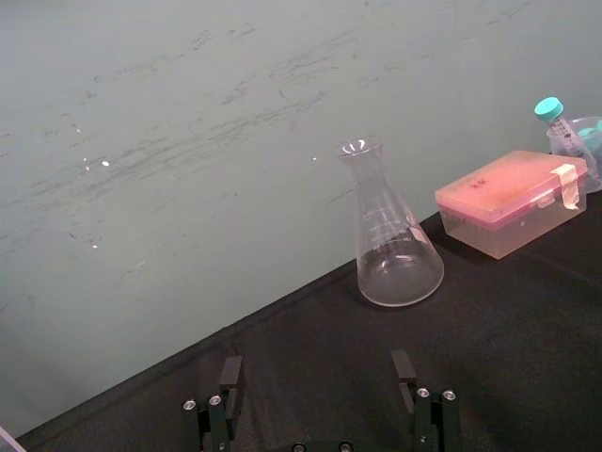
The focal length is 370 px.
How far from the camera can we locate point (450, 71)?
0.64 meters

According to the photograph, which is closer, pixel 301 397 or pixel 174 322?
pixel 301 397

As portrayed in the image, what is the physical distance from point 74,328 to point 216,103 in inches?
16.44

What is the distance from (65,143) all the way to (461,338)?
542 mm

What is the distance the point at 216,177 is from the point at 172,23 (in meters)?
0.22

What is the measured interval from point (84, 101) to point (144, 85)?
82 mm

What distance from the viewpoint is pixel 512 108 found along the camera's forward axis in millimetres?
696

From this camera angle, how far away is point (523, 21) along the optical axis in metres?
0.65

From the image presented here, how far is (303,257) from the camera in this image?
2.178ft

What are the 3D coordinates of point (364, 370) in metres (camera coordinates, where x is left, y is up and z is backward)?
(-0.046, -0.111, -0.286)

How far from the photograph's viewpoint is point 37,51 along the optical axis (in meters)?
0.48

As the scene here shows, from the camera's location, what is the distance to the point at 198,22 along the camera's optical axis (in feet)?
1.71

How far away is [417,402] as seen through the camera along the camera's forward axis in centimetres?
13.2

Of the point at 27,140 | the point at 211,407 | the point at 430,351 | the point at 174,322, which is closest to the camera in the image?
the point at 211,407

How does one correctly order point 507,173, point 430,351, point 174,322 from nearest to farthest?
point 430,351
point 507,173
point 174,322

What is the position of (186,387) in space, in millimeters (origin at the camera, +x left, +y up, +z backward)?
(113, -156, -358)

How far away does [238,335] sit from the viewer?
0.40m

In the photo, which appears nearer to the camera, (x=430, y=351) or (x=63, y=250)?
(x=430, y=351)

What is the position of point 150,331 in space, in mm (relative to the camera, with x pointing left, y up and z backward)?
(258, -178, -626)

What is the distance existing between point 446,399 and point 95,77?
0.56 meters

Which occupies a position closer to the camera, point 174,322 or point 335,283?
point 335,283

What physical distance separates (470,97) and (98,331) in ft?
2.47

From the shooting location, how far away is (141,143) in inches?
21.20
